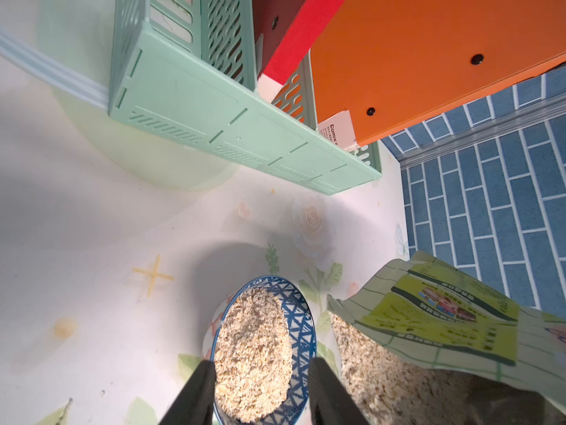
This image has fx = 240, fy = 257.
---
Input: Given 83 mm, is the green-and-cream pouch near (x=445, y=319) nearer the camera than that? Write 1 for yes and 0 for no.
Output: 0
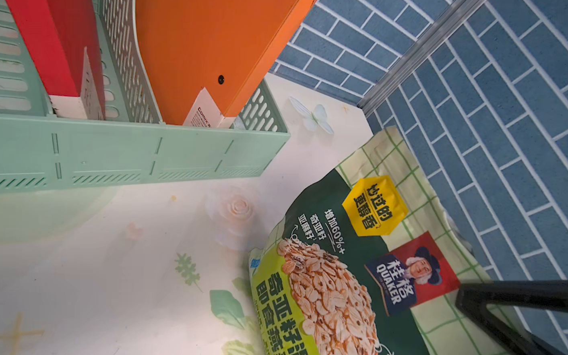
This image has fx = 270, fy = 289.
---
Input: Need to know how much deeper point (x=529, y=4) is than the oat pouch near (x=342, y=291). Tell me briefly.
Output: by 346 mm
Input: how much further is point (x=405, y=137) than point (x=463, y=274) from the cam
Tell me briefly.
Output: I'd say 545 mm.
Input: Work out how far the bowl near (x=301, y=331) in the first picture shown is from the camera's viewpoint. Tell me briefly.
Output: Somewhere near 233 mm.
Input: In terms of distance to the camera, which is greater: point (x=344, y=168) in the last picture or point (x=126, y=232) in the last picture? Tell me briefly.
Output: That's point (x=126, y=232) in the last picture.
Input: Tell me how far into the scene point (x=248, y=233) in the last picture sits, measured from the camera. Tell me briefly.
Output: It's roughly 349 mm from the lens.
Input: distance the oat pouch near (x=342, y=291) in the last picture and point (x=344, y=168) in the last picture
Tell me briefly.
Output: Roughly 88 mm.
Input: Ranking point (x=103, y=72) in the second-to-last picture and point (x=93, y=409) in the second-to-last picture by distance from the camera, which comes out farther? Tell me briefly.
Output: Point (x=103, y=72) in the second-to-last picture is farther.
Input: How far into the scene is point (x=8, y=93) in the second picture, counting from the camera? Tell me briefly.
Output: About 278 mm.
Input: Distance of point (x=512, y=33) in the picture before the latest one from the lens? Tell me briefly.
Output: 218 mm, roughly.
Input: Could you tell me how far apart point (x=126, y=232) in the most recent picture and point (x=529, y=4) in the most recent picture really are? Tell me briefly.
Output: Around 743 mm.
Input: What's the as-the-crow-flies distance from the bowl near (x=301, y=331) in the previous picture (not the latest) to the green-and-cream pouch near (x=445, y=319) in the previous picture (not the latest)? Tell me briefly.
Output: Around 119 mm, point to point.
